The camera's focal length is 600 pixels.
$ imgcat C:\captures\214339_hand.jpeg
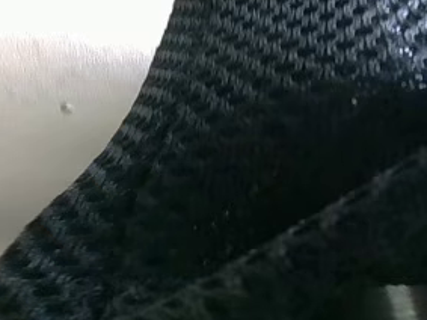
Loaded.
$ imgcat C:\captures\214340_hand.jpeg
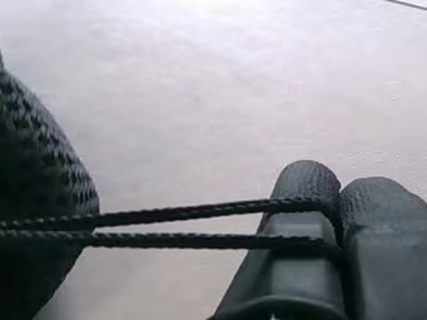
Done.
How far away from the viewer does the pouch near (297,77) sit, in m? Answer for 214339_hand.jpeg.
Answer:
0.074
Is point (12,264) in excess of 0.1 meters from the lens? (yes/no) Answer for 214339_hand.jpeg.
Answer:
no
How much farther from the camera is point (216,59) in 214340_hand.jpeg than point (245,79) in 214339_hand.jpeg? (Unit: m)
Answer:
0.128
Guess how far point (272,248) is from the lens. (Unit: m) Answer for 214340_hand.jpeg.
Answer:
0.067
